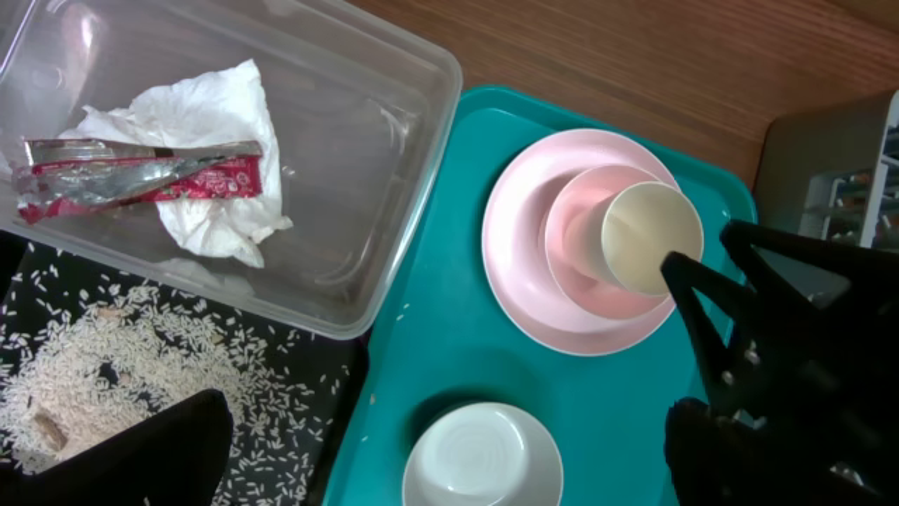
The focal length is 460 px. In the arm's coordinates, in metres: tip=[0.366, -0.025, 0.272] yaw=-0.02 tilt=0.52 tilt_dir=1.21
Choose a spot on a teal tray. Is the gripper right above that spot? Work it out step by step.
Teal tray: pixel (454, 357)
Going straight down, the gripper lands at: (386, 306)
Error right in the picture ≈ 0.056 m
Error up in the picture ≈ -0.042 m
Picture right, in the arm's axes = (cos(yaw), sin(yaw)) = (cos(-0.02), sin(-0.02)) = (1.000, -0.020)
Picture up, in the arm's axes = (-sin(yaw), cos(yaw)) = (0.020, 1.000)
Move = error right × picture right + error up × picture up = 0.056 × (1.000, -0.020) + (-0.042) × (0.020, 1.000) = (0.055, -0.043) m
Goal = tip + move = (0.366, -0.025) + (0.055, -0.043) = (0.421, -0.068) m
Distance to move = √(0.055² + (-0.043)²) = 0.070 m
Lined up (within 0.02 m)? 0.070 ≥ 0.02, so no
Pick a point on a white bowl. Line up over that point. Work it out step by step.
White bowl: pixel (485, 458)
Going straight down, the gripper lands at: (386, 306)
Error right in the picture ≈ 0.082 m
Error up in the picture ≈ -0.125 m
Picture right, in the arm's axes = (cos(yaw), sin(yaw)) = (cos(-0.02), sin(-0.02)) = (1.000, -0.020)
Picture up, in the arm's axes = (-sin(yaw), cos(yaw)) = (0.020, 1.000)
Move = error right × picture right + error up × picture up = 0.082 × (1.000, -0.020) + (-0.125) × (0.020, 1.000) = (0.080, -0.127) m
Goal = tip + move = (0.366, -0.025) + (0.080, -0.127) = (0.446, -0.152) m
Distance to move = √(0.080² + (-0.127)²) = 0.150 m
Lined up to begin with (within 0.02 m)? 0.150 ≥ 0.02, so no
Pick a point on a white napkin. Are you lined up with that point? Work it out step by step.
White napkin: pixel (207, 111)
Going straight down, the gripper lands at: (386, 306)
Error right in the picture ≈ -0.128 m
Error up in the picture ≈ 0.139 m
Picture right, in the arm's axes = (cos(yaw), sin(yaw)) = (cos(-0.02), sin(-0.02)) = (1.000, -0.020)
Picture up, in the arm's axes = (-sin(yaw), cos(yaw)) = (0.020, 1.000)
Move = error right × picture right + error up × picture up = -0.128 × (1.000, -0.020) + 0.139 × (0.020, 1.000) = (-0.125, 0.142) m
Goal = tip + move = (0.366, -0.025) + (-0.125, 0.142) = (0.241, 0.117) m
Distance to move = √((-0.125)² + 0.142²) = 0.189 m
Lined up (within 0.02 m)? 0.189 ≥ 0.02, so no
